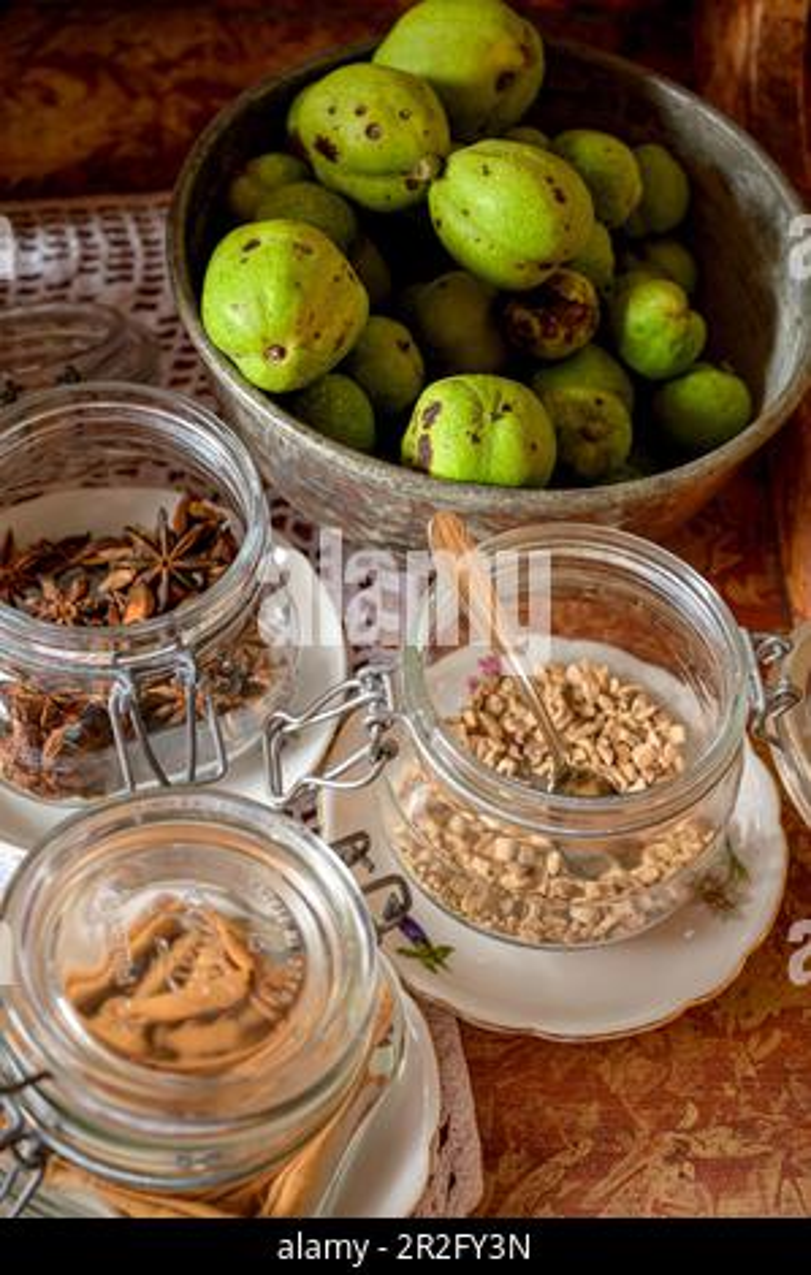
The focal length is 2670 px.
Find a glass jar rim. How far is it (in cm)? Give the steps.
Pixel: (560, 804)
Opposite edges: (440, 774), (730, 614)
Apparent size = √((730 - 440)² + (774 - 614)²) = 331 px
Real size ≈ 9.6 cm
Depth = focal length · real size / apparent size = 2670 · 9.6 / 331 = 77.4 cm
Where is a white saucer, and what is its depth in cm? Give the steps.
Pixel: (592, 972)
Opposite edges: (386, 945), (771, 923)
Apparent size = √((771 - 386)² + (945 - 923)²) = 386 px
Real size ≈ 11.8 cm
Depth = focal length · real size / apparent size = 2670 · 11.8 / 386 = 81.6 cm
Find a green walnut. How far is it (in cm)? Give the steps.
Pixel: (283, 305)
Opposite edges: (240, 226), (321, 375)
Apparent size = √((321 - 240)² + (375 - 226)²) = 170 px
Real size ≈ 5.3 cm
Depth = focal length · real size / apparent size = 2670 · 5.3 / 170 = 83.2 cm
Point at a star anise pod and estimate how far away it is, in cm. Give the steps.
Pixel: (166, 560)
Opposite edges: (128, 535), (204, 584)
Apparent size = √((204 - 128)² + (584 - 535)²) = 90 px
Real size ≈ 2.9 cm
Depth = focal length · real size / apparent size = 2670 · 2.9 / 90 = 86.0 cm
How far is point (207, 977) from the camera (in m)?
0.722
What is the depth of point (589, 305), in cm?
87.6
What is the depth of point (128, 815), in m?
0.739
